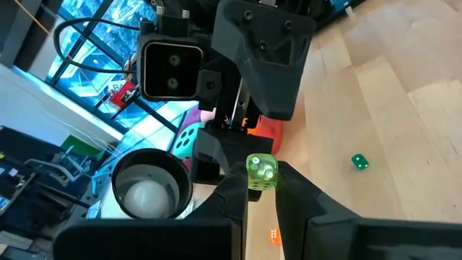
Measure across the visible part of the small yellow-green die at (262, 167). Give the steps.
Real size ≈ 1.6 cm
Edges: (262, 153), (262, 191)
Apparent size = 191 - 153 = 38 px
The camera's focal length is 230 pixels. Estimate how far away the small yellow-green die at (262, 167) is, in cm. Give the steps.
Distance from the camera = focal length * real size / apparent size = 230 * 1.6 / 38 = 9.7 cm
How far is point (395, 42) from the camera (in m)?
0.383
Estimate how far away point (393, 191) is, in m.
0.253
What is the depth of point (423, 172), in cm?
24.4
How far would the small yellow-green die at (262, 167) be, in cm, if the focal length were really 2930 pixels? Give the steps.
Distance from the camera = focal length * real size / apparent size = 2930 * 1.6 / 38 = 123.4 cm
